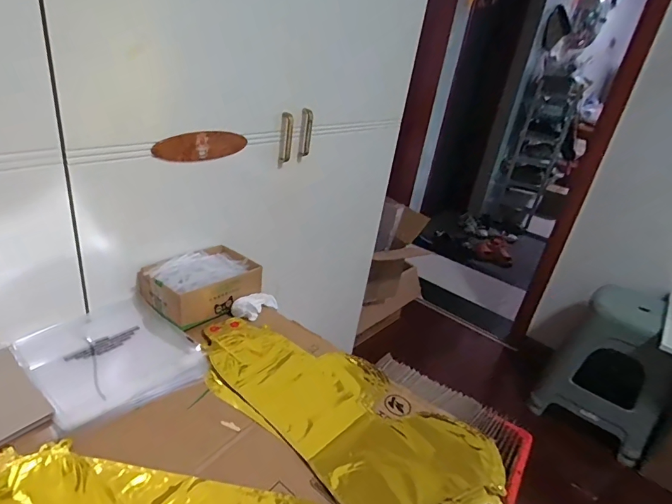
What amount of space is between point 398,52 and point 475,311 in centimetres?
179.5

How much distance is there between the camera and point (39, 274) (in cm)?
57.3

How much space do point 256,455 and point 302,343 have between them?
22.0 centimetres

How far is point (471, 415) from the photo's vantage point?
3.208 ft

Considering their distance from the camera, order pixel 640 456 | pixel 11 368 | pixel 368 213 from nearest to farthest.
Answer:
pixel 11 368 → pixel 368 213 → pixel 640 456

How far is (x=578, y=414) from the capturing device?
187.5 cm

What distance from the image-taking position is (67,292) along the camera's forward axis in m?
0.61

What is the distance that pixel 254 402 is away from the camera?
548 mm

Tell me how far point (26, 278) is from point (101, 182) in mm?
180

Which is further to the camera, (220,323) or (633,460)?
(633,460)

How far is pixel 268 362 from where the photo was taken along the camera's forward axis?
2.055 ft

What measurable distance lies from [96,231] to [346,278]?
1.11 m

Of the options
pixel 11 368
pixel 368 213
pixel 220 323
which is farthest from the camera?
pixel 368 213

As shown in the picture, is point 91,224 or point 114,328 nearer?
point 91,224

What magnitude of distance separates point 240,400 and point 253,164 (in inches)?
45.02

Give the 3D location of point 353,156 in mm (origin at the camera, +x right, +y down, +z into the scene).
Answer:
(52, -310, 1346)

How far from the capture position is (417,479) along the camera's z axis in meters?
0.50

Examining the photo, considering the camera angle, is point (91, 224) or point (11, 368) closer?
point (11, 368)

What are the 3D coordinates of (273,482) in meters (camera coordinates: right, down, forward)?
(-0.073, 0.265, 0.462)

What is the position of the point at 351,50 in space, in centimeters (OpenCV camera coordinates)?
(4.3, -62.4, 127.3)

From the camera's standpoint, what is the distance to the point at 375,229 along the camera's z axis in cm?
147.0

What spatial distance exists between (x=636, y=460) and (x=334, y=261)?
57.78 inches

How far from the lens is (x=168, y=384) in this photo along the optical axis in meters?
0.56
